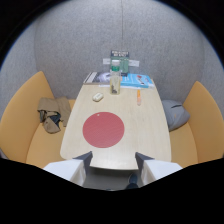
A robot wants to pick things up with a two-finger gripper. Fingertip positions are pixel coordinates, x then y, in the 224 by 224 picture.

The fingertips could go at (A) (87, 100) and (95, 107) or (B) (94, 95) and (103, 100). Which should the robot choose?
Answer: B

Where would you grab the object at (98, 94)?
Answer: [[92, 101], [104, 96]]

